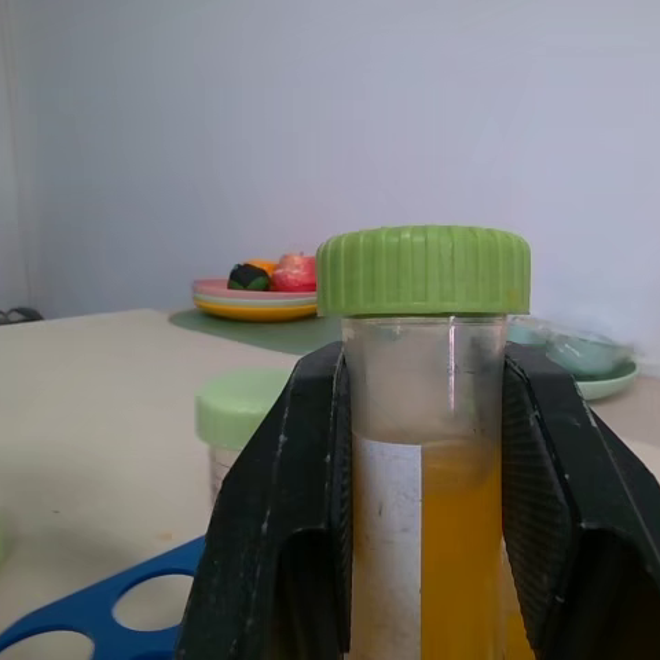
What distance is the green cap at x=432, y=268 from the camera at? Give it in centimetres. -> It's roughly 7 centimetres from the lens.
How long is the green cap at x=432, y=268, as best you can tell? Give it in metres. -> That's around 0.03 metres.
